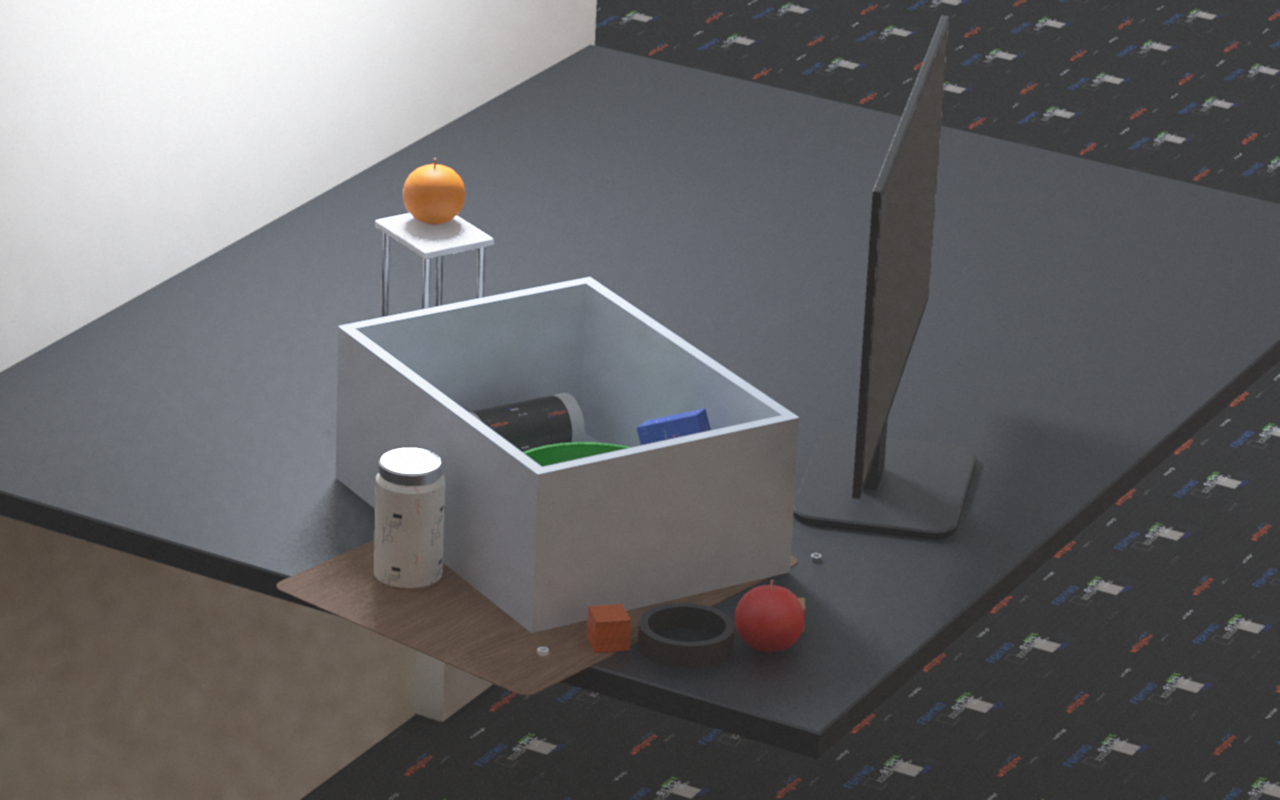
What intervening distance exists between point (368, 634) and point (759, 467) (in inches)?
55.81

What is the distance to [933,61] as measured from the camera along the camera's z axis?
16.378 ft

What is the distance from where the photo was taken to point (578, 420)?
5031 mm

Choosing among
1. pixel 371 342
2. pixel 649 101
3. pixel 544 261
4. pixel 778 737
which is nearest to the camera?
pixel 778 737

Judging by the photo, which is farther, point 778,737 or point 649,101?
point 649,101

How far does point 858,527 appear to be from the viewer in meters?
4.943

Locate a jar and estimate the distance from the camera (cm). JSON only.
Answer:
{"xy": [409, 519], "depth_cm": 473.4}

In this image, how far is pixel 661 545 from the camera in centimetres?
474.6

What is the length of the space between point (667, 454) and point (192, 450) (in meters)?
0.604

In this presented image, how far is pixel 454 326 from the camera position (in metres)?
5.001

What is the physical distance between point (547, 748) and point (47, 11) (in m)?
1.454

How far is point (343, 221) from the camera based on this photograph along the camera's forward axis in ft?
18.558

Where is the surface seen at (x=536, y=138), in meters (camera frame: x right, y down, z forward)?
(-0.127, -0.321, 5.932)

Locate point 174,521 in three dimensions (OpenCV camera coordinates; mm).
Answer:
(-471, 123, 4896)

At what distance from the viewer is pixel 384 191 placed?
5749 millimetres

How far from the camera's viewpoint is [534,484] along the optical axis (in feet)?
15.222

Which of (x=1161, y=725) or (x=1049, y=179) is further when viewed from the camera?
(x=1161, y=725)

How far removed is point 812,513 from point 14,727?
1.019 metres
